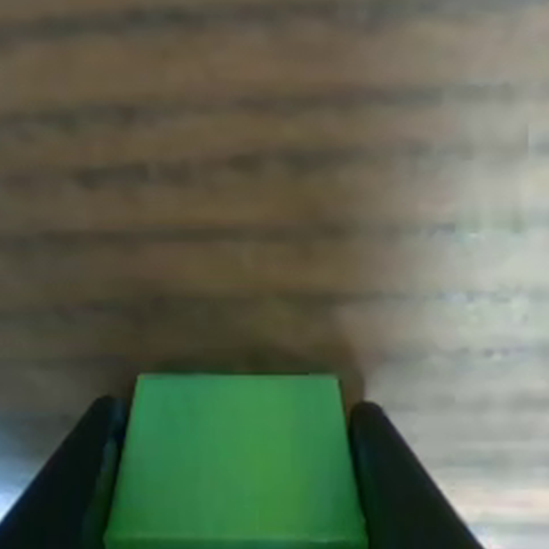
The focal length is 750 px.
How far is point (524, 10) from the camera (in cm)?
8.4
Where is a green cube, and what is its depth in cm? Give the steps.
Position in the image: (239, 536)
Endpoints: (115, 496), (355, 496)
Size in the image = 355 - 115 = 240 px
Actual size ≈ 2.4 cm
Distance from the camera = focal length · actual size / size in the image = 750 · 2.4 / 240 = 7.5 cm
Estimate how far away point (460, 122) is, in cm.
8.9
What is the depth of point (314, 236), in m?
0.093
